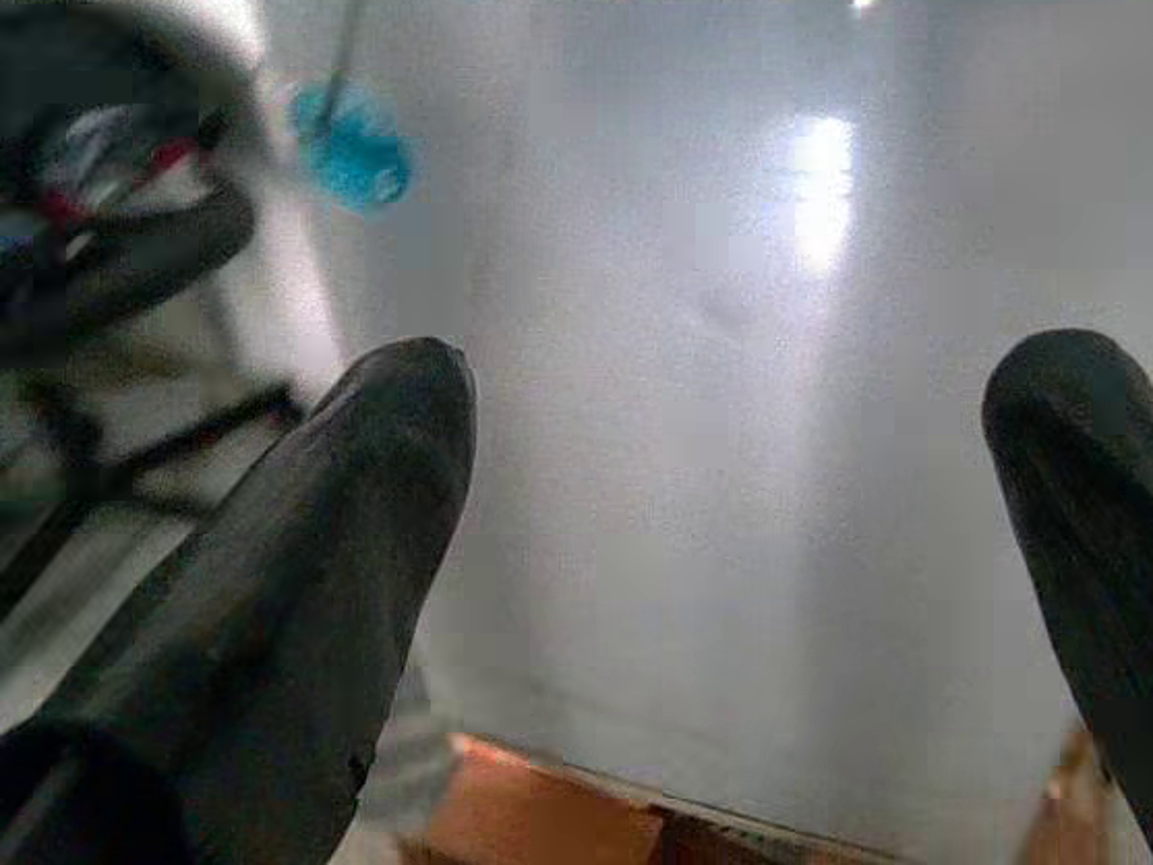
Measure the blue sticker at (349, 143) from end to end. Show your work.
Real size ≈ 6.1 cm
Edge pixels: (315, 88), (387, 204)
Size in the image = √((387 − 315)² + (204 − 88)²) = 137 px
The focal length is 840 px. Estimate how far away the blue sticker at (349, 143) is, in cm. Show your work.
Distance from the camera = focal length × real size ÷ size in the image = 840 × 6.1 ÷ 137 = 37.4 cm
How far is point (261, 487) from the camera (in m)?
0.07
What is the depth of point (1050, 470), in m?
0.09
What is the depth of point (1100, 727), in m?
0.08
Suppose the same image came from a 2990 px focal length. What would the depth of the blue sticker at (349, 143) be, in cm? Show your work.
Distance from the camera = focal length × real size ÷ size in the image = 2990 × 6.1 ÷ 137 = 133.1 cm
